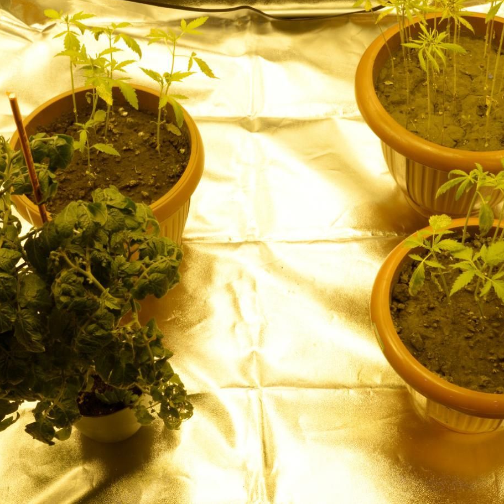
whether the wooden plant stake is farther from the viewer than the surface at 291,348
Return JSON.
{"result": false}
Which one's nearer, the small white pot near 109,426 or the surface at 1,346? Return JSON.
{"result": "surface at 1,346"}
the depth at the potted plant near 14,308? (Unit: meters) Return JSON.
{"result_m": 1.30}
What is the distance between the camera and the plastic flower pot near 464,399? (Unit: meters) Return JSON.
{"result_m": 1.49}
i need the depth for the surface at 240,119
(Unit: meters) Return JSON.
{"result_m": 1.99}
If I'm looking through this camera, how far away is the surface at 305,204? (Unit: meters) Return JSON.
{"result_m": 1.88}
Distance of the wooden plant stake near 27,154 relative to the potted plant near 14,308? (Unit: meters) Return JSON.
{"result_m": 0.16}
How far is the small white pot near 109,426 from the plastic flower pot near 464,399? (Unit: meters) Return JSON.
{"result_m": 0.41}
